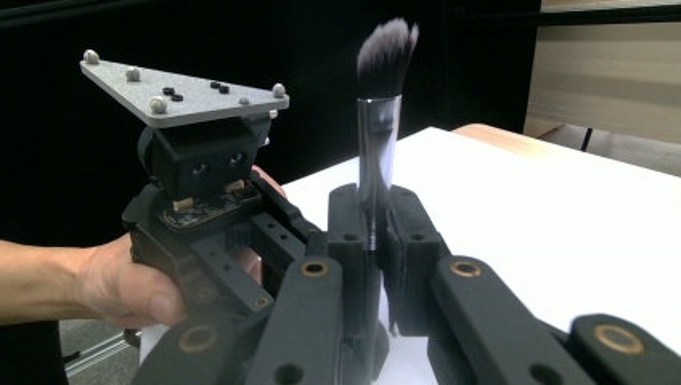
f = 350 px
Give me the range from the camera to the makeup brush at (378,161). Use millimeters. around 83 mm
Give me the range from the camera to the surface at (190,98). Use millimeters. around 138 mm
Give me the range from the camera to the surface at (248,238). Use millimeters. around 178 mm
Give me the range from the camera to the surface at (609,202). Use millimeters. around 360 mm
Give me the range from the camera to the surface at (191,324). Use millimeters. around 54 mm
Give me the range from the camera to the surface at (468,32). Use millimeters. around 1248 mm
